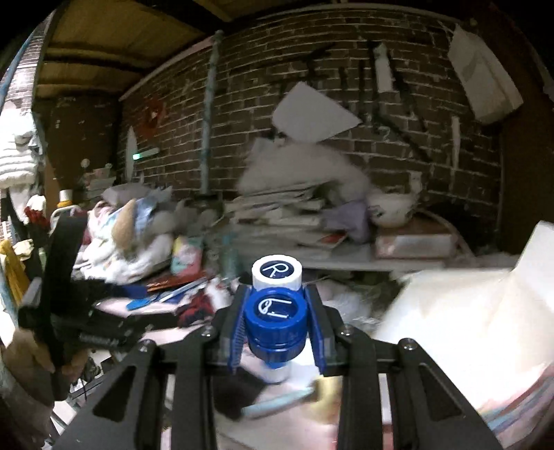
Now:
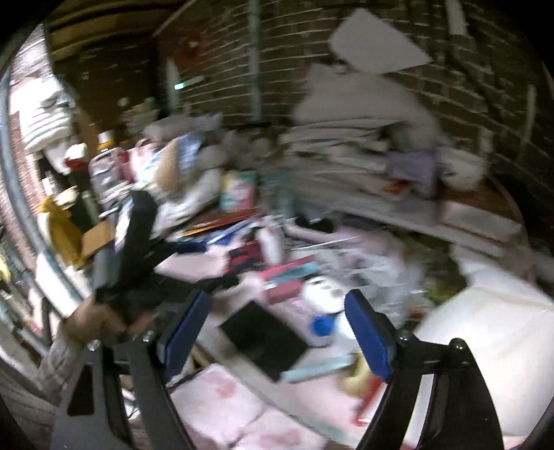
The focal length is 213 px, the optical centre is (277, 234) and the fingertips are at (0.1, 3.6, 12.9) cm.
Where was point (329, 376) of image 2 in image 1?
[292, 408]
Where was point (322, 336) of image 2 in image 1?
[278, 370]
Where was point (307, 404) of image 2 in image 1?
[274, 437]
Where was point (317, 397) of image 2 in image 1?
[284, 429]
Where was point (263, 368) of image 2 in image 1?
[221, 409]
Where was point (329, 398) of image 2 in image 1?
[297, 428]
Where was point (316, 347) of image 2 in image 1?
[274, 383]
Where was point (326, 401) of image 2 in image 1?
[295, 431]
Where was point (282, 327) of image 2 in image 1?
[236, 369]
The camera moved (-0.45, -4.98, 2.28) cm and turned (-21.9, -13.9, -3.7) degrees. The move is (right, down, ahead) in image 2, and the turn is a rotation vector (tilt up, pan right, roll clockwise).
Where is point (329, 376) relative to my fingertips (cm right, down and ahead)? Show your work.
Match in image 1: (292, 408)
Lens distortion: too large to triangulate
Depth ≈ 20.2 cm
Right of the camera ≈ 6.1 cm
Down from the camera ≈ 16.5 cm
From the fingertips = (right, down, depth) − fingertips = (6.1, 16.5, 20.2) − (0.1, 3.6, 12.9) = (6.0, 12.9, 7.3) cm
Would closing now pinch that exact spot? no
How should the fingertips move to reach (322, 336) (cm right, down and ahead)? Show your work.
Match in image 1: (278, 370)
Lens distortion: too large to triangulate
Depth ≈ 21.6 cm
Right of the camera ≈ 5.1 cm
Down from the camera ≈ 11.5 cm
From the fingertips = (right, down, depth) − fingertips = (5.1, 11.5, 21.6) − (0.1, 3.6, 12.9) = (5.0, 7.9, 8.7) cm
Would closing now pinch that exact spot? no
